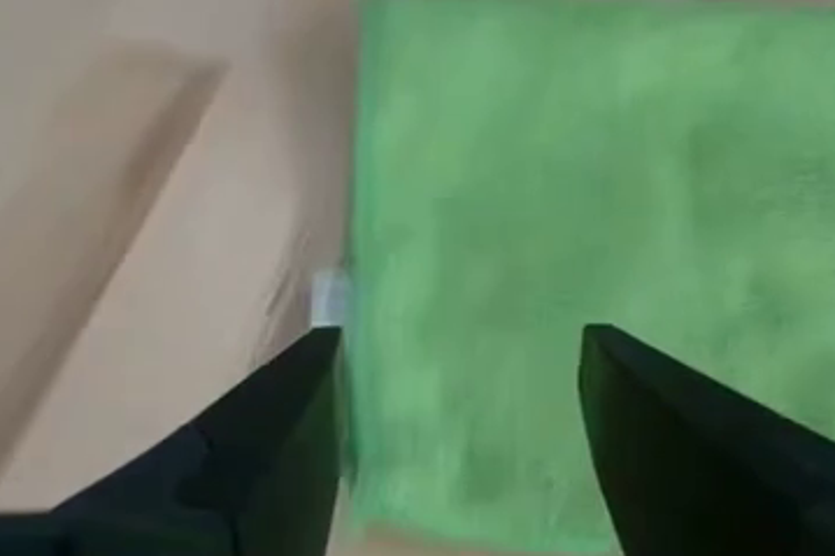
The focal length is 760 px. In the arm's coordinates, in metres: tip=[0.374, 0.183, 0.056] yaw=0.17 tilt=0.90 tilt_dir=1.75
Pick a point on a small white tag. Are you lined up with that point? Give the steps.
Small white tag: at (331, 301)
Spot straight below the gripper: (449, 458)
Offset right in the picture ≈ -0.027 m
Offset up in the picture ≈ 0.037 m
Picture right, in the arm's axes = (cos(yaw), sin(yaw)) = (cos(0.17), sin(0.17)) = (0.986, 0.169)
Picture up, in the arm's axes = (-sin(yaw), cos(yaw)) = (-0.169, 0.986)
Move = offset right × picture right + offset up × picture up = -0.027 × (0.986, 0.169) + 0.037 × (-0.169, 0.986) = (-0.033, 0.032) m
Target = tip + move = (0.374, 0.183) + (-0.033, 0.032) = (0.341, 0.215) m
Distance to move = √((-0.033)² + 0.032²) = 0.046 m
Lined up (within 0.02 m)? 0.046 ≥ 0.02, so no
